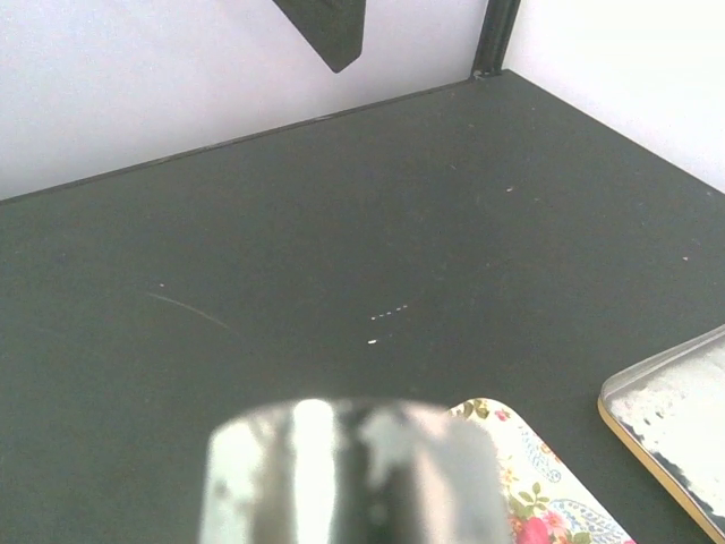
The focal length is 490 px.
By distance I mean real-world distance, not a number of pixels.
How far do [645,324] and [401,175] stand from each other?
239 mm

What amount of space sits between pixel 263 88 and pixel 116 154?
178 mm

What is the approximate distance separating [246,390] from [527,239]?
26.5 centimetres

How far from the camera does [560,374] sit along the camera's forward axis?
334 mm

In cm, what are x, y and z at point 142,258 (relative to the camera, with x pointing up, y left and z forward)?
(1.0, 17.4, 37.5)

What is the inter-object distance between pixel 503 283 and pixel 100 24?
0.417 meters

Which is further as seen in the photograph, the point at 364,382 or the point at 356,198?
the point at 356,198

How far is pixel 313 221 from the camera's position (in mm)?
421

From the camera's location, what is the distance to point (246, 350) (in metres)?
0.324

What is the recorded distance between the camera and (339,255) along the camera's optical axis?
395 mm

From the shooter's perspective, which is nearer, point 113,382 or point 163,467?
point 163,467

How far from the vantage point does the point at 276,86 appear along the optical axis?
559mm

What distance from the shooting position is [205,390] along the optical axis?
0.302m

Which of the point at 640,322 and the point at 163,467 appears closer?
the point at 163,467

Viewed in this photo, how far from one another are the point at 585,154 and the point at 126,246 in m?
0.459

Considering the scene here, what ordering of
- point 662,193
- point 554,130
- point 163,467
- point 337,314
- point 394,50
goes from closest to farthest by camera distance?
point 163,467, point 337,314, point 662,193, point 554,130, point 394,50

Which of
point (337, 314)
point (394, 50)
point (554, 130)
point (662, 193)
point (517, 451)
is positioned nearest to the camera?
point (517, 451)

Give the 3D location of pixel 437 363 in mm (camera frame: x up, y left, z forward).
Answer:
(-61, -50, 332)

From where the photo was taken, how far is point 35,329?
320mm

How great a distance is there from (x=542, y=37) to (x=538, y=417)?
0.518 metres

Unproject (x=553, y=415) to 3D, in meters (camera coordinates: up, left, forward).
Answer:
(-0.089, -0.118, 0.313)

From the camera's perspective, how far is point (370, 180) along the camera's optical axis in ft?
1.533

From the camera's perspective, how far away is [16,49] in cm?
39.8
